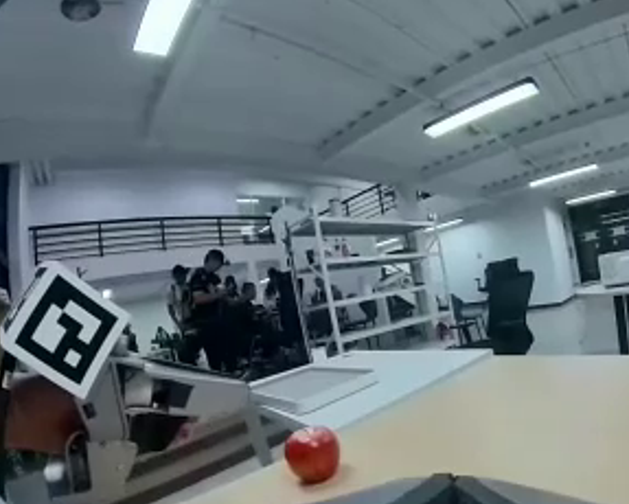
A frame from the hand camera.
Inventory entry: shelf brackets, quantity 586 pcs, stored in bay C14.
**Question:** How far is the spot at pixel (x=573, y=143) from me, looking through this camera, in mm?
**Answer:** 3788 mm

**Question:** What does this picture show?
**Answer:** A red apple sits near the edge of a light wooden table in a large workshop-like room, with people, white shelving and a black-and-white square marker behind it.

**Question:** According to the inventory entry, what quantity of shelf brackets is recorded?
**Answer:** The recorded quantity is 586 pcs.

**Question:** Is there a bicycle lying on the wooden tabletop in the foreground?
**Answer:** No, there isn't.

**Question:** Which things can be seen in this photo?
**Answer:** Apple, tables, shelving, black chair, people, railing, ceiling lights, square marker

